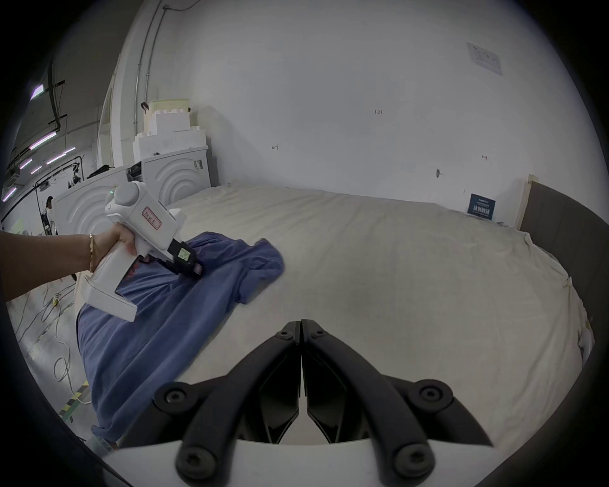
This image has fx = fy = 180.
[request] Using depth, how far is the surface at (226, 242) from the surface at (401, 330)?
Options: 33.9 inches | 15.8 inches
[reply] 15.8 inches
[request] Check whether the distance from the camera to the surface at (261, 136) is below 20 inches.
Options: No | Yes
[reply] No
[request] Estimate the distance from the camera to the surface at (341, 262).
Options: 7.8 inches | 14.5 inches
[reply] 14.5 inches
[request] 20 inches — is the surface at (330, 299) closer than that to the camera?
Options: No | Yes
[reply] Yes
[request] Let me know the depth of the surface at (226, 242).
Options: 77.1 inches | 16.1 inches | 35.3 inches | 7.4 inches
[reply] 16.1 inches
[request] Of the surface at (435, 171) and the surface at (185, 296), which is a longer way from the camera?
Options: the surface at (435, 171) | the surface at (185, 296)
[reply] the surface at (435, 171)
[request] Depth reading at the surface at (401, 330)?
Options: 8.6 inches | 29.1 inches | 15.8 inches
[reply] 8.6 inches
